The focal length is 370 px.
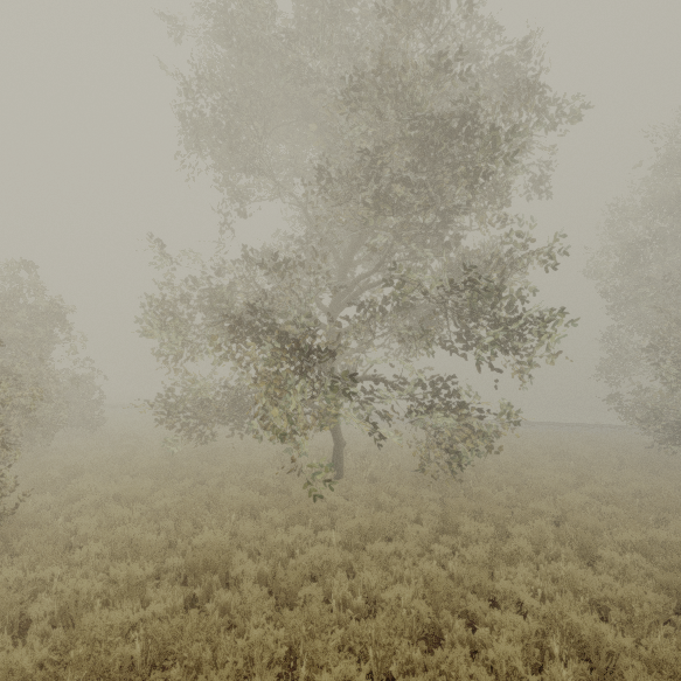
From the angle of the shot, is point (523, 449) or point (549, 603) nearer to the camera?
point (549, 603)

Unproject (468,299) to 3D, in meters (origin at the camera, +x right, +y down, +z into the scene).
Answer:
(2.59, -0.81, 7.68)

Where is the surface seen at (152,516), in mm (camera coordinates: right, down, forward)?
(-4478, 4204, 8631)

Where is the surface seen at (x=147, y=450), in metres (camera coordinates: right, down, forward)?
(-8.56, 4.89, 16.16)

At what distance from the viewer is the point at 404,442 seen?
20981 millimetres

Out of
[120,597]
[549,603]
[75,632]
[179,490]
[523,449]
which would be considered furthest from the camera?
[523,449]

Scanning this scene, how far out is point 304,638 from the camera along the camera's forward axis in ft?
15.4

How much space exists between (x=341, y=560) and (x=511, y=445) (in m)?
17.8

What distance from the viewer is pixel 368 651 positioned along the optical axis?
442cm

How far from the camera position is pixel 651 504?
38.4 feet

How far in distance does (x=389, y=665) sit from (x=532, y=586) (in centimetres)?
305

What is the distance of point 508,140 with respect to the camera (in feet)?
23.2

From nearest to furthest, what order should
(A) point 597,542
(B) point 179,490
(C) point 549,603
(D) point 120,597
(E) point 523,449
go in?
(D) point 120,597 < (C) point 549,603 < (A) point 597,542 < (B) point 179,490 < (E) point 523,449

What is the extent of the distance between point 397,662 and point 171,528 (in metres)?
5.75

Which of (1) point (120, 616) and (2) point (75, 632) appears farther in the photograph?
(1) point (120, 616)

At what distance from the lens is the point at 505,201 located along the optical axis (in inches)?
431

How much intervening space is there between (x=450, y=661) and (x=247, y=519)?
574cm

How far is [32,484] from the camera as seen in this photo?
10.5 metres

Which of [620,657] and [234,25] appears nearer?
[620,657]

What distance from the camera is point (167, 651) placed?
455 centimetres

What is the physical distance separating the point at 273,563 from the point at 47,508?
6431mm

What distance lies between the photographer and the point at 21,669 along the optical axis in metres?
3.67

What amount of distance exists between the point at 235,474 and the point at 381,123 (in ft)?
35.8
